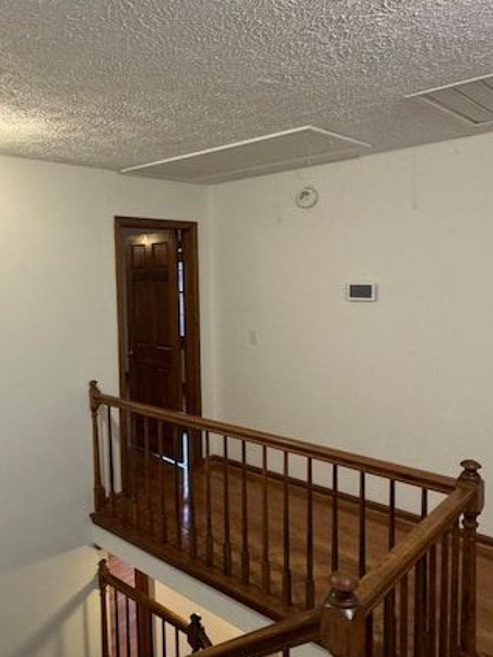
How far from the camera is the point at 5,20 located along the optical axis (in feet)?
4.61

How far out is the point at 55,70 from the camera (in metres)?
1.78

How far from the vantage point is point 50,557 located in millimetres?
3303

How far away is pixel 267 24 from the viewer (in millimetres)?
1624

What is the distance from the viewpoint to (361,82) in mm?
2241

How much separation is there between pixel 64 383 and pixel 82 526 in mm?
992

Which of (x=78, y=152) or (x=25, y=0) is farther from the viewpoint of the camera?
(x=78, y=152)

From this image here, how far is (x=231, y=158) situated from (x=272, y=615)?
8.35 ft

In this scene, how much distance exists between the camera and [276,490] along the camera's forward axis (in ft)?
12.8

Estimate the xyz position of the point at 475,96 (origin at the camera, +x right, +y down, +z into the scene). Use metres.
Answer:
(0.95, -1.01, 2.51)

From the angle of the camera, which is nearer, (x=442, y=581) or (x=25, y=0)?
(x=25, y=0)

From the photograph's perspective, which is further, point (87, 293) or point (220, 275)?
point (220, 275)

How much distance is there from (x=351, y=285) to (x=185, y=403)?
1.59 metres

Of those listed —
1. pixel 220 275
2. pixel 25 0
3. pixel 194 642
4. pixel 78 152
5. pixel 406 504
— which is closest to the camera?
pixel 25 0

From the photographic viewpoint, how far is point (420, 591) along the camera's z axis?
179 cm

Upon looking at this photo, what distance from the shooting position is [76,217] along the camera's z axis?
337cm

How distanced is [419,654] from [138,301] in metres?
3.25

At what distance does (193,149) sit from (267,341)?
1593mm

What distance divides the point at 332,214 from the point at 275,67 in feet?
5.92

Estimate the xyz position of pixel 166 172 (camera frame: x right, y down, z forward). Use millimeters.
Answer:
(-591, -1101, 3698)

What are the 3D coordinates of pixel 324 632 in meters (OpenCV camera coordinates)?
(0.17, 0.75, 1.38)

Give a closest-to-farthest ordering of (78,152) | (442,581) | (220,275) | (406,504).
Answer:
(442,581), (78,152), (406,504), (220,275)

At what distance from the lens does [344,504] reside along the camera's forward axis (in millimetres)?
3607
